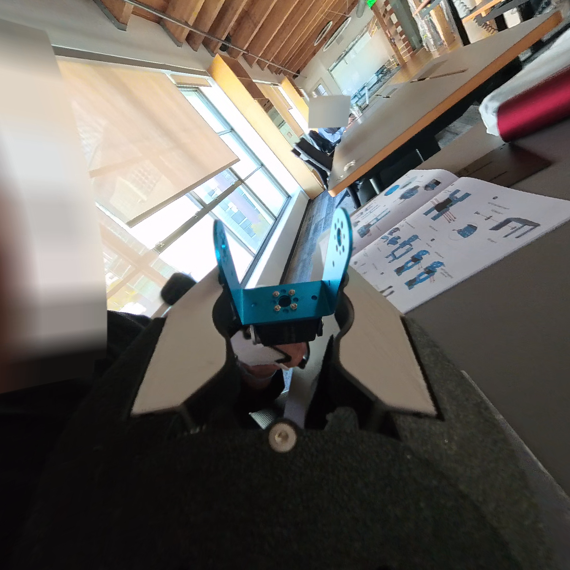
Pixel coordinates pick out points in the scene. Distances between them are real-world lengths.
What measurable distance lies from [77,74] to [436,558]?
3.208 m

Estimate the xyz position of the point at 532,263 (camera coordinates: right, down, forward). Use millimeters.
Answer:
(243, -21, 234)

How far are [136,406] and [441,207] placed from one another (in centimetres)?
46.3

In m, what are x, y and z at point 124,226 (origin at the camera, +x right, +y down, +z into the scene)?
(-1.194, -0.435, 1.776)

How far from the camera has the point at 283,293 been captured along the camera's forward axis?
0.461 ft

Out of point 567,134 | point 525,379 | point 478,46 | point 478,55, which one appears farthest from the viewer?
point 478,46

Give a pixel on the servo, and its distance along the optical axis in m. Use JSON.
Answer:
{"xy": [286, 335], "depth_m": 0.148}

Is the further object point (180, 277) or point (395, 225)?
point (395, 225)

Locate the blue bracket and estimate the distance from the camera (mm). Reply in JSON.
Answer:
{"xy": [280, 303], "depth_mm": 137}

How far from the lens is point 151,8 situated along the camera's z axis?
8.156ft

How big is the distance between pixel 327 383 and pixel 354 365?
0.265 m

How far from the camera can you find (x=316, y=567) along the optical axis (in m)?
0.036

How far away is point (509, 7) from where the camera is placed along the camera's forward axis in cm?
179.5

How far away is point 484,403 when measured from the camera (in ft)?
0.202

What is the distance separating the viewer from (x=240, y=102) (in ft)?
13.610

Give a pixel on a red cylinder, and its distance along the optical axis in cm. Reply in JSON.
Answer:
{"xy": [536, 120], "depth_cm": 34.2}

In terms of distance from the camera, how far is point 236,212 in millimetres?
3386

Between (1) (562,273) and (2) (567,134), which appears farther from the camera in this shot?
(2) (567,134)

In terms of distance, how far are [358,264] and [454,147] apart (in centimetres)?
34.2

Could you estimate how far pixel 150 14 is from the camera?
3.221m
